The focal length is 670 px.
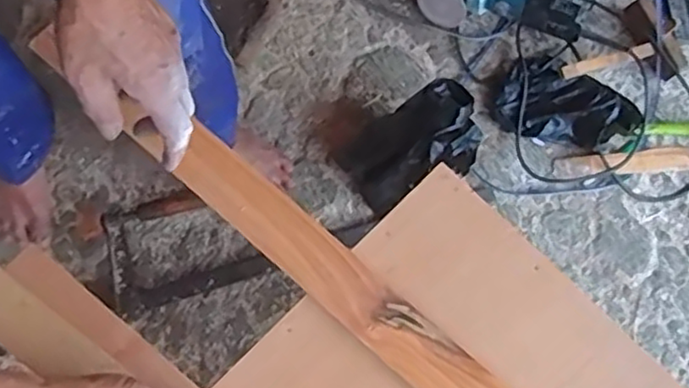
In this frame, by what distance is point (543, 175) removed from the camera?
1.055 m

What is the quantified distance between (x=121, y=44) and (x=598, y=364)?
0.440 metres

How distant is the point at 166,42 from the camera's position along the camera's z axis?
498 mm

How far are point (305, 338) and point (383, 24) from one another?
0.711 meters

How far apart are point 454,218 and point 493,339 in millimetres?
103

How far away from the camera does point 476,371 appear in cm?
53.3

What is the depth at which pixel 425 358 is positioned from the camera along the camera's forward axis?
539 millimetres

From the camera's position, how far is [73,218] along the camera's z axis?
3.569ft

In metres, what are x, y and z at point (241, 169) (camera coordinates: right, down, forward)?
(-0.085, -0.022, 0.582)

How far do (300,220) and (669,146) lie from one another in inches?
29.56

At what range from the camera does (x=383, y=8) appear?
3.758 feet

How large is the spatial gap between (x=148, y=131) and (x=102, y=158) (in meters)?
0.595

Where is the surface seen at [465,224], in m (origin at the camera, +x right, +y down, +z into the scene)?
(0.105, 0.024, 0.575)

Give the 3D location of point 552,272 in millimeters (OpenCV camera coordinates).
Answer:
(175, 64, 562)

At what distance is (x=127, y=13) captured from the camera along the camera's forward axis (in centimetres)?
46.7

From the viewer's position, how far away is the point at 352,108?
3.641 ft

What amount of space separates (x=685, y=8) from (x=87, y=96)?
1006 mm

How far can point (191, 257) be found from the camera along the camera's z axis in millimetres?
1080
